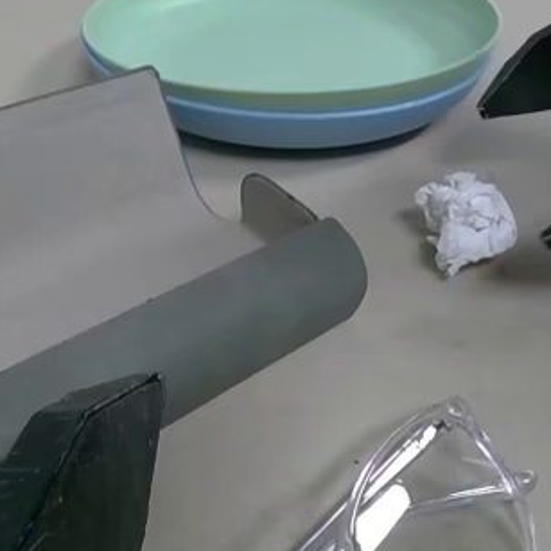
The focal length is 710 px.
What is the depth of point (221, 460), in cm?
17.6
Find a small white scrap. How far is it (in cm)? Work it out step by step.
Position in the image: (469, 219)
Edges: (447, 177), (483, 259)
Size in pixels = √((483 - 447)² + (259 - 177)²) = 90 px
Physical size ≈ 3.1 cm
Distance from the camera = focal length × physical size / size in pixels = 710 × 3.1 / 90 = 24.5 cm
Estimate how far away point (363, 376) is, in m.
0.20
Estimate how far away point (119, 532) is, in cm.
8.3
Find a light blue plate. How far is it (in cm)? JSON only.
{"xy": [286, 130], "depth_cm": 26.3}
